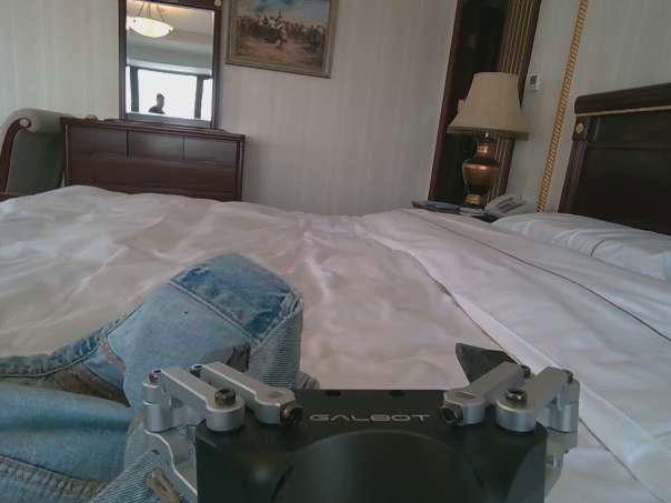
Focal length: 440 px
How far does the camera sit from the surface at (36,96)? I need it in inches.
About 119.1 inches

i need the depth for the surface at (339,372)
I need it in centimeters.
About 48.5 centimeters

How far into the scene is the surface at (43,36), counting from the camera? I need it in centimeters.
About 294.9 centimeters

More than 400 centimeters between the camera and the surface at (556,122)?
No

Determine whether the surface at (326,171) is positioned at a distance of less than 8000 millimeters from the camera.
Yes

